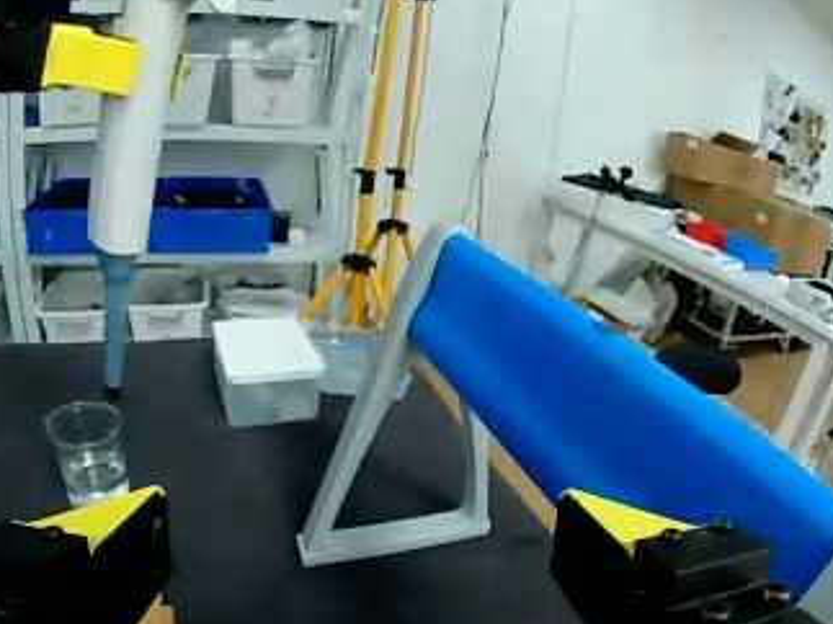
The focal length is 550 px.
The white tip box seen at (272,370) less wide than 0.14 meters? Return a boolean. True
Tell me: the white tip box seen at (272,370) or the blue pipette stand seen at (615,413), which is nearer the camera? The blue pipette stand.
